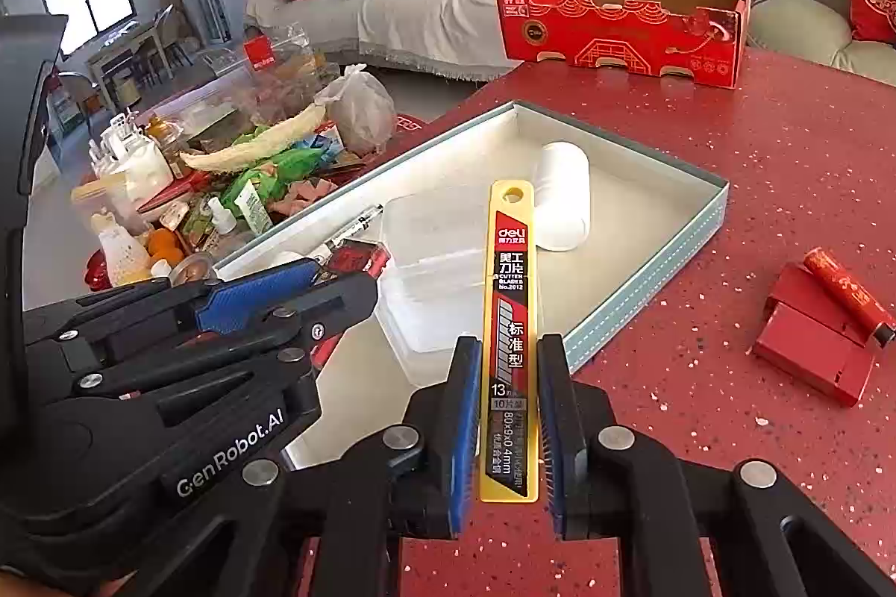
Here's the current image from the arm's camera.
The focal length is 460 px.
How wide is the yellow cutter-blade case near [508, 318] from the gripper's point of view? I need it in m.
Approximately 0.014 metres.
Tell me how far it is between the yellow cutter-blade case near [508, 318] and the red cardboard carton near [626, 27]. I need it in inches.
Approximately 17.3 inches.
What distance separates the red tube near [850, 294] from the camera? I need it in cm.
Approximately 20.6 centimetres.
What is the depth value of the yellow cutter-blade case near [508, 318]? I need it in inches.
Approximately 4.9 inches.
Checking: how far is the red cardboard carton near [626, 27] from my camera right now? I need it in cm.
Approximately 46.3 centimetres.
